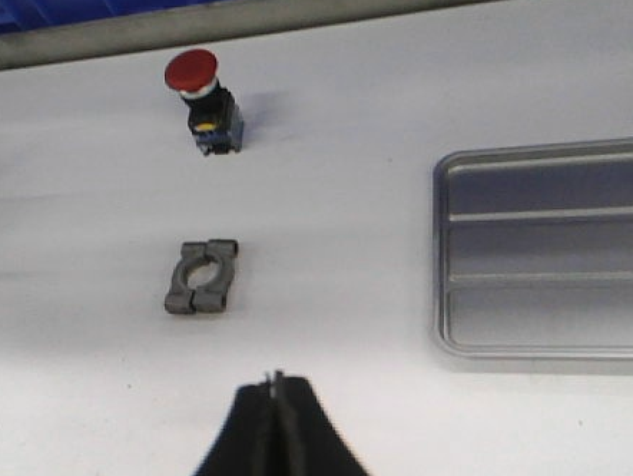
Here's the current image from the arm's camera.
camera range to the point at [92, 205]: 52.6 cm
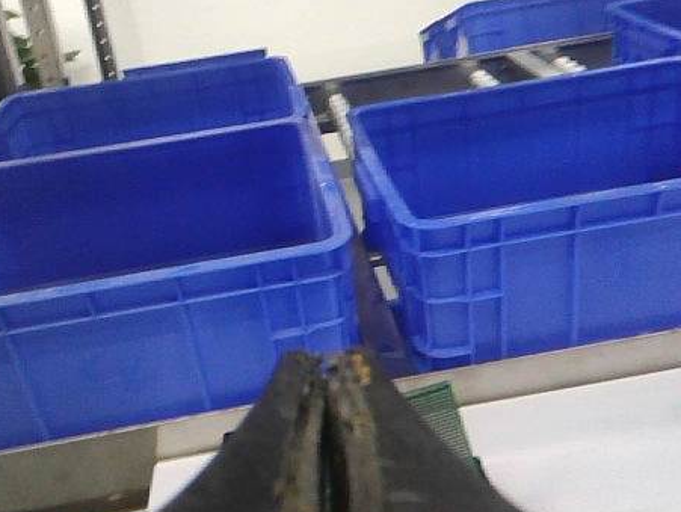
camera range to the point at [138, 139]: 113.1 cm
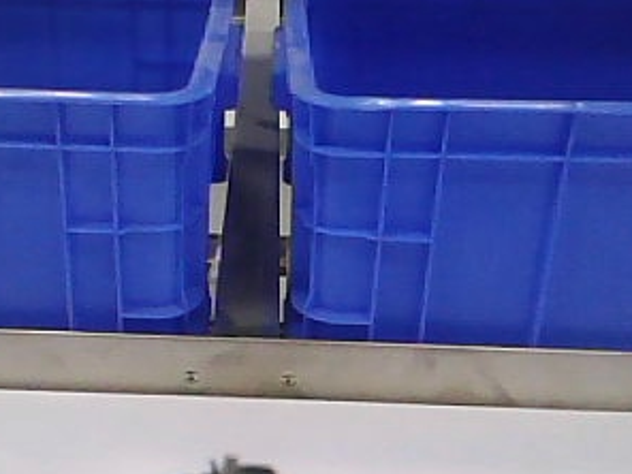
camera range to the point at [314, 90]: 55.9 cm
